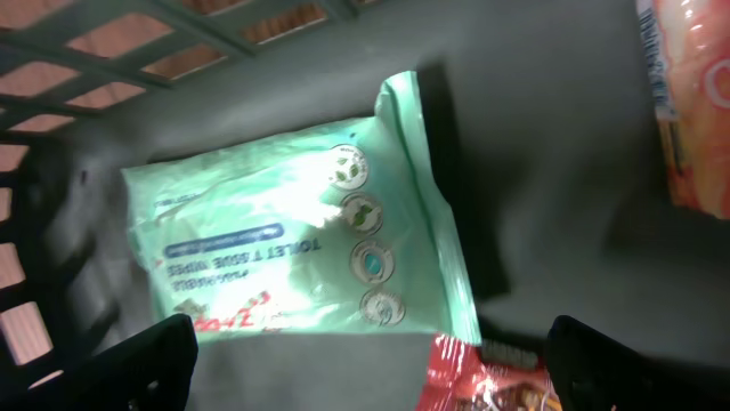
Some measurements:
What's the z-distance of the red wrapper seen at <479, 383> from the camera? 12.5 cm
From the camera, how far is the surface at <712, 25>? 8.2 cm
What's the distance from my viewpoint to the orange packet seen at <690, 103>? 8.8 cm
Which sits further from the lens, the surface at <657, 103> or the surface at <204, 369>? the surface at <204, 369>
